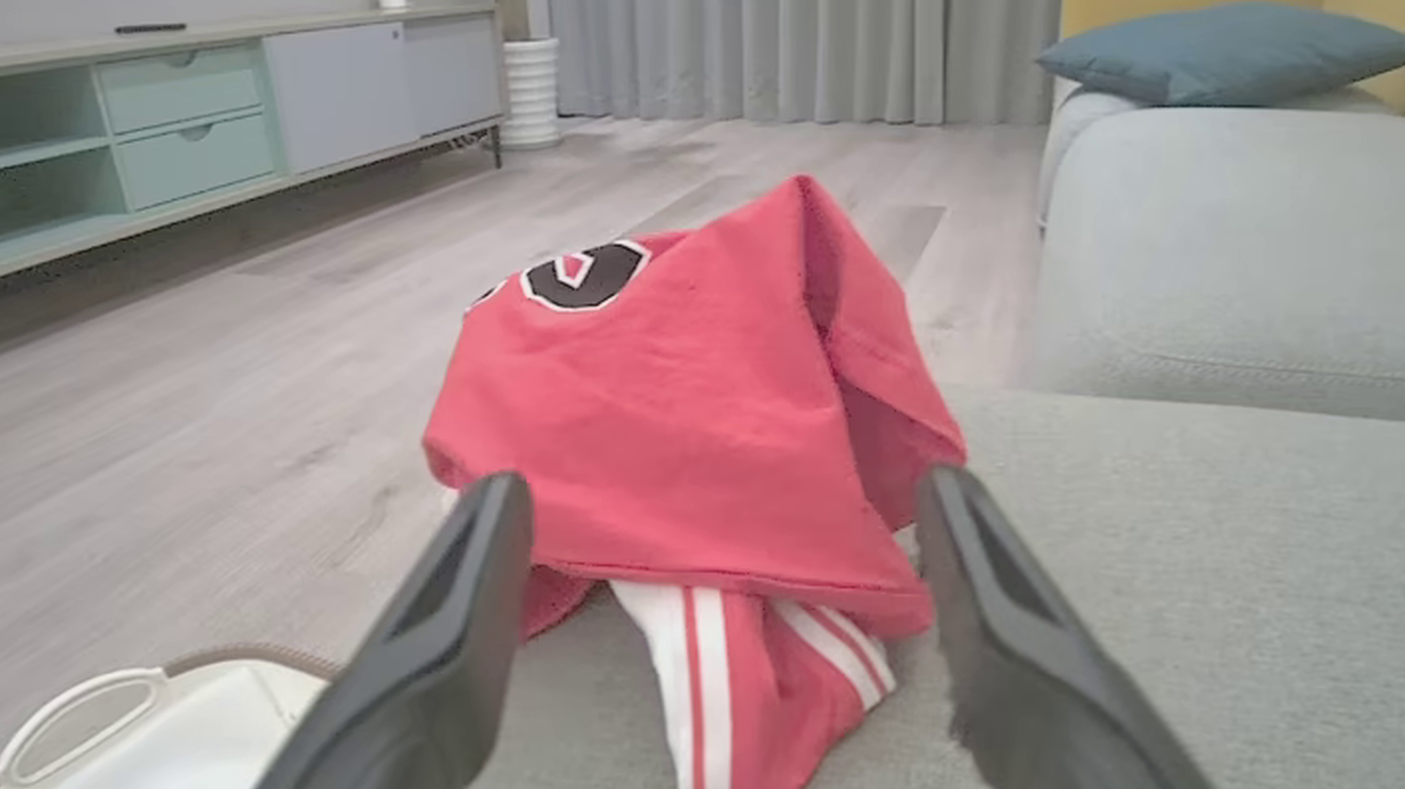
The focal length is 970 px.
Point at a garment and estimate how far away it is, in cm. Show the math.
Pixel: (686, 374)
Endpoints: (592, 248), (859, 716)
Size in the image = √((859 - 592)² + (716 - 248)²) = 539 px
Actual size ≈ 19.3 cm
Distance = focal length · actual size / size in the image = 970 · 19.3 / 539 = 34.7 cm
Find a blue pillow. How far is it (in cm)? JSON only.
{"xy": [1235, 56], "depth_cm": 157.7}
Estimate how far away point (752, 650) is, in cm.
28.1
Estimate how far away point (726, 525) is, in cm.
29.9
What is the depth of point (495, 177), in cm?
301.5
